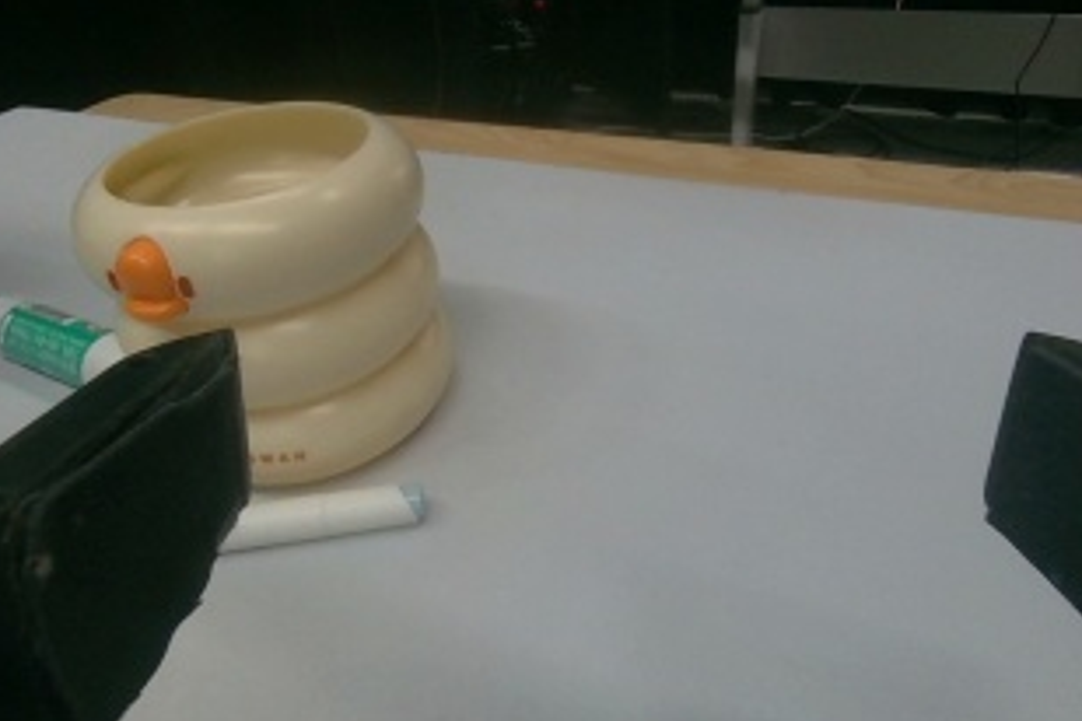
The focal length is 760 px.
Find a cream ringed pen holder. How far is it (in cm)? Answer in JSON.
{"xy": [246, 222], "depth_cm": 19.2}
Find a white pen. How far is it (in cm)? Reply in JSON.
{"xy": [299, 519], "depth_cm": 22.5}
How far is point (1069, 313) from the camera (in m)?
0.289
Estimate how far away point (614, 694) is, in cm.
18.2
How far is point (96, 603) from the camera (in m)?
0.060
